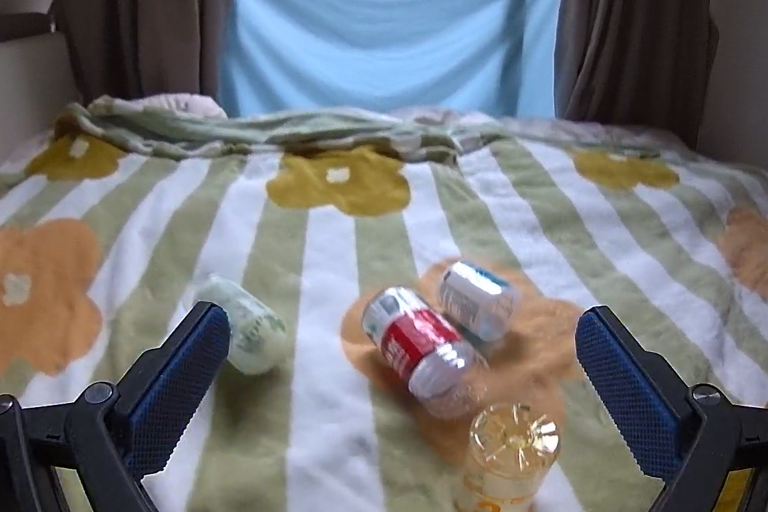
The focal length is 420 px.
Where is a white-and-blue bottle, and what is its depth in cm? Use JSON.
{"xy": [475, 299], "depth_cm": 42.5}
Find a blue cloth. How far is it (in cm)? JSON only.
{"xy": [391, 21], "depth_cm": 118.5}
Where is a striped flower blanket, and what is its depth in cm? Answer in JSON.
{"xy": [70, 208], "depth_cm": 53.2}
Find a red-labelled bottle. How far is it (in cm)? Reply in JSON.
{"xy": [424, 348], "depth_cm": 34.0}
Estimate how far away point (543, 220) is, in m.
0.684
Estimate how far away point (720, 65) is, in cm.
102.2
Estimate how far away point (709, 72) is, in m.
1.080
